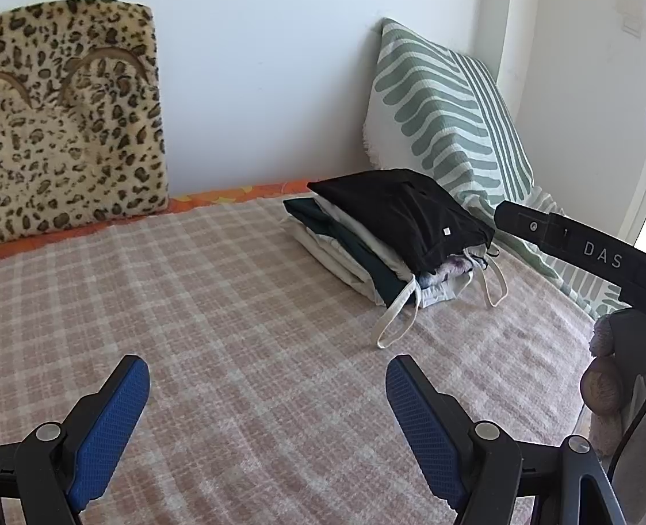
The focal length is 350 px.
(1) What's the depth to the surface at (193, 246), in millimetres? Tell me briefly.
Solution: The surface at (193, 246) is at a depth of 395 mm.
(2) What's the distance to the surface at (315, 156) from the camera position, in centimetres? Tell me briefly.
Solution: The surface at (315, 156) is at a depth of 73.8 cm.
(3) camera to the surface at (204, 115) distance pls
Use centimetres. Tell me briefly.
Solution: The surface at (204, 115) is at a depth of 53.5 cm.
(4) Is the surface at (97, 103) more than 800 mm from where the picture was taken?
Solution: nope
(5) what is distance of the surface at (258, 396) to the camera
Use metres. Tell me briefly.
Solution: Looking through the camera, the surface at (258, 396) is about 0.244 m away.
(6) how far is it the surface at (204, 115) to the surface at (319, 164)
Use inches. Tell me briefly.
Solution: Straight-line distance, the surface at (204, 115) to the surface at (319, 164): 11.5 in.
